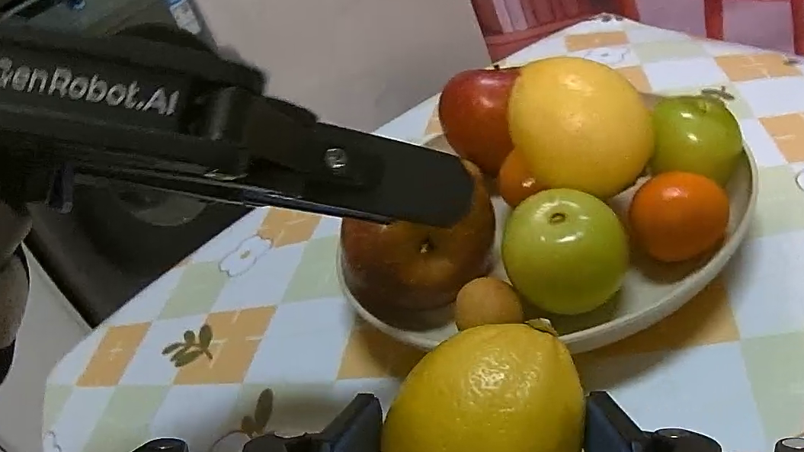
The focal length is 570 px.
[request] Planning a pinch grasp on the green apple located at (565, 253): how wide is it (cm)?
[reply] 4.7 cm.
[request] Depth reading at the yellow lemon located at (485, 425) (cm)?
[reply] 12.0 cm.
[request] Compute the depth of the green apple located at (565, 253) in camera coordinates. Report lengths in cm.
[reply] 19.7 cm.
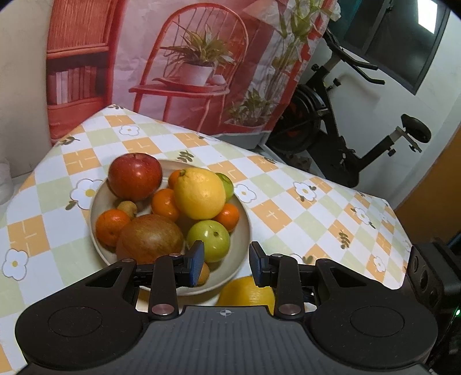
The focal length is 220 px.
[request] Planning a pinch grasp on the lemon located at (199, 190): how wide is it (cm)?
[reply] 5.7 cm.
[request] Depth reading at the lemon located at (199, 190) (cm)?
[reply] 21.6 cm.
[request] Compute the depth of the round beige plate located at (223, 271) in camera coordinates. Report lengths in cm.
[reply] 22.8 cm.
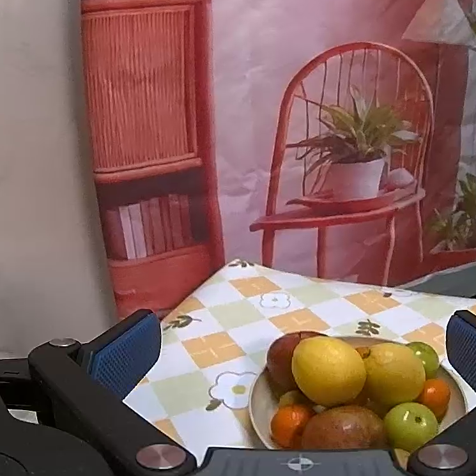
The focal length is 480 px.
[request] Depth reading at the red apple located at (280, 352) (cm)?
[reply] 41.7 cm.
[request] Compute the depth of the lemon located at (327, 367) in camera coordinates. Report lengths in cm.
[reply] 35.9 cm.
